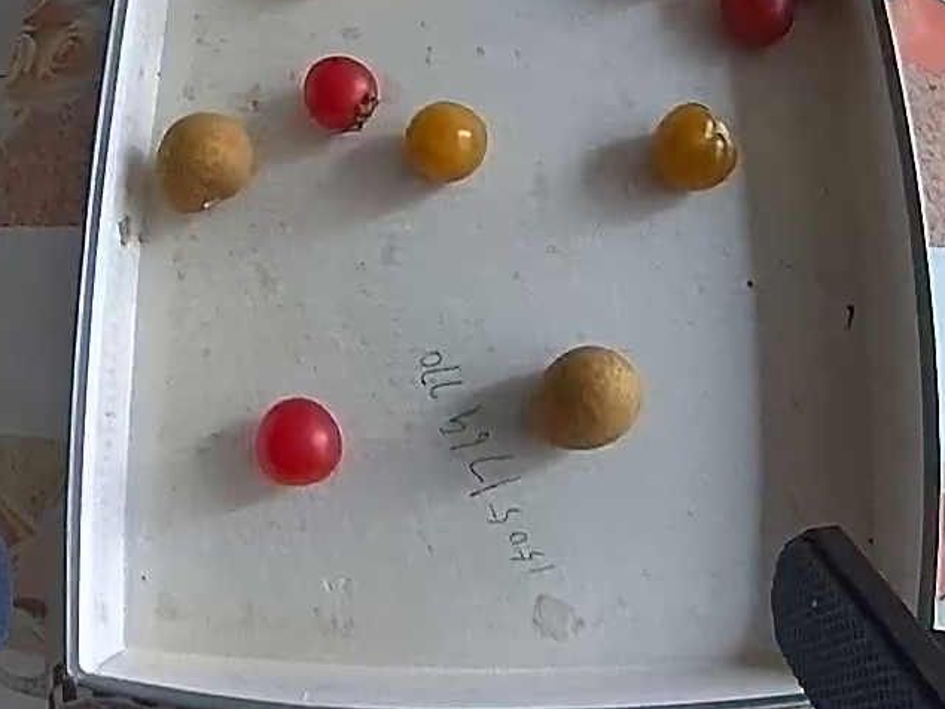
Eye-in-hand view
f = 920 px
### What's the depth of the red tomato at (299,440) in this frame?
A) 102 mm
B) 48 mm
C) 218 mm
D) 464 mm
C)

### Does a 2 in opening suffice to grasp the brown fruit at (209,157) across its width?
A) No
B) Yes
B)

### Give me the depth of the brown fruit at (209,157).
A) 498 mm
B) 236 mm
B)

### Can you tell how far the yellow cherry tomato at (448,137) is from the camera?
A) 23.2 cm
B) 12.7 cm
A)

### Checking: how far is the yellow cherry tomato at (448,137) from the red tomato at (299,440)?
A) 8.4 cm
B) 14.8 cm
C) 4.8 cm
A)

